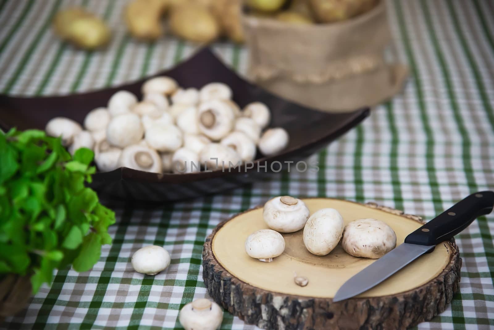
The green leaf at pixel (88, 253) or the potato at pixel (194, 23), which one's closer?
=> Weighing the potato at pixel (194, 23) against the green leaf at pixel (88, 253) for camera distance, the nearer is the green leaf.
